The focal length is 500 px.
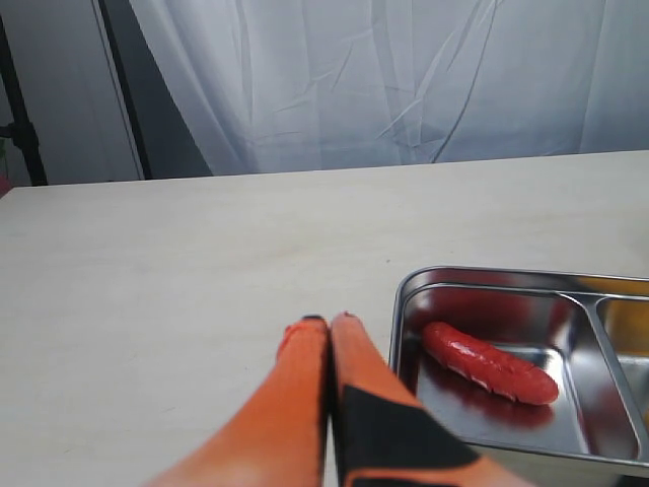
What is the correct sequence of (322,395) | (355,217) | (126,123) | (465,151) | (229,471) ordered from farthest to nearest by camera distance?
(126,123) → (465,151) → (355,217) → (322,395) → (229,471)

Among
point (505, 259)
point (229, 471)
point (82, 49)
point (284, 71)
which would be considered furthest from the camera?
point (82, 49)

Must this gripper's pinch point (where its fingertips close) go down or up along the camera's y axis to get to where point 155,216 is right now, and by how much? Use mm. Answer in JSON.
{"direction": "up", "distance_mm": 37}

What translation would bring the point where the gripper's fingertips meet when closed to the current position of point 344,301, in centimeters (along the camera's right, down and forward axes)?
(1.7, 4.1, 32.7)

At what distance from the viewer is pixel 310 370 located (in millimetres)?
89

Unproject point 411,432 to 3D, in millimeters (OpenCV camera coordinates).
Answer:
(12, 30, 71)

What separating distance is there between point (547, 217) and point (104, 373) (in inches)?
18.32

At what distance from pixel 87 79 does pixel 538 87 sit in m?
0.812

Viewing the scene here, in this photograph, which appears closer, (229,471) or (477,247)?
(229,471)

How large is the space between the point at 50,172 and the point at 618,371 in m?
1.095

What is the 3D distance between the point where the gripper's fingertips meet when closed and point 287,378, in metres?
0.034

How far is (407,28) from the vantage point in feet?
2.287

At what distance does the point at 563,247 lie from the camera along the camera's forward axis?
19.90 inches

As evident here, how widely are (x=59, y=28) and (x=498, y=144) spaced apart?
804 millimetres

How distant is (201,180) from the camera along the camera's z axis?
2.271 feet

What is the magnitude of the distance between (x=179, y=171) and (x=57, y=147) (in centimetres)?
24.7

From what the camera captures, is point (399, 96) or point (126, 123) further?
point (126, 123)

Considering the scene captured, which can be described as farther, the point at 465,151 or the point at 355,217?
the point at 465,151

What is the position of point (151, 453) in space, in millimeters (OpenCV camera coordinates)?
(-111, 151, 327)

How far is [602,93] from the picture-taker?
74.1cm

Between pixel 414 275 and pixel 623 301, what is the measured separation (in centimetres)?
14.6

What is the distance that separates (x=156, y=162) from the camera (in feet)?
3.573

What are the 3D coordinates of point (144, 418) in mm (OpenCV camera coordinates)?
(-124, 138, 351)

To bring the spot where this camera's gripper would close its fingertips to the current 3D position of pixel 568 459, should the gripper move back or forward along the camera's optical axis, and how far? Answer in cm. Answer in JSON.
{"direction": "forward", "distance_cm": 12.3}

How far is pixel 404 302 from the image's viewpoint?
36.2 cm

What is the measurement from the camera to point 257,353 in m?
0.397

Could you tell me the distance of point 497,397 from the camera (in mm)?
350
